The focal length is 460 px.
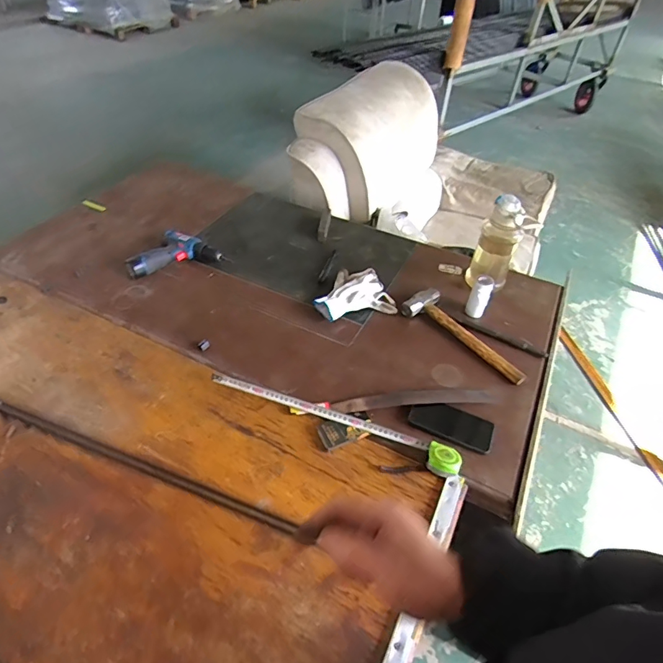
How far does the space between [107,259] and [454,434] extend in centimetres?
94.5

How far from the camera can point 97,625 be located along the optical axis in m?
0.637

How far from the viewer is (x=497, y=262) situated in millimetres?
1131

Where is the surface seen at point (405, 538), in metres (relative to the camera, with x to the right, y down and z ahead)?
(0.061, 0.170, 0.377)

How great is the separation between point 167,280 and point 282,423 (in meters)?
0.525

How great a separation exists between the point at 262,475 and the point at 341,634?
271 mm

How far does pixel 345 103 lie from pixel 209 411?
4.095 feet

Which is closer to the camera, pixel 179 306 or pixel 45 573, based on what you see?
pixel 45 573

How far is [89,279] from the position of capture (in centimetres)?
112.7

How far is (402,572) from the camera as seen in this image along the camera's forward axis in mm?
358

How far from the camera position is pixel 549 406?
1.840 metres

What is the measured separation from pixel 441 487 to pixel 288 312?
52.8 cm

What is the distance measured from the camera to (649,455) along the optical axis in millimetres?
1751

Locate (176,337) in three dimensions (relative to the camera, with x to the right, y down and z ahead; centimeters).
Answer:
(-34.4, 1.3, 102.0)

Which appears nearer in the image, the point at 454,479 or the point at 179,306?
the point at 454,479

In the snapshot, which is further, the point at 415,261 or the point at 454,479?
the point at 415,261

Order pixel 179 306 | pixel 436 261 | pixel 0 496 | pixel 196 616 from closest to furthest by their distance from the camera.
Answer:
pixel 196 616, pixel 0 496, pixel 179 306, pixel 436 261

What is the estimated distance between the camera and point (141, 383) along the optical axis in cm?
92.4

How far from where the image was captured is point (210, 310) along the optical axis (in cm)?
108.3

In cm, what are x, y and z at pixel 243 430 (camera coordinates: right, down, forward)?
(-16.7, 18.7, 86.7)

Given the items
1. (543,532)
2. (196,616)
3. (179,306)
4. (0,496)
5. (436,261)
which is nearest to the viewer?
(196,616)

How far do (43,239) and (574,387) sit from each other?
202.4 cm

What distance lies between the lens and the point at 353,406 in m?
0.893
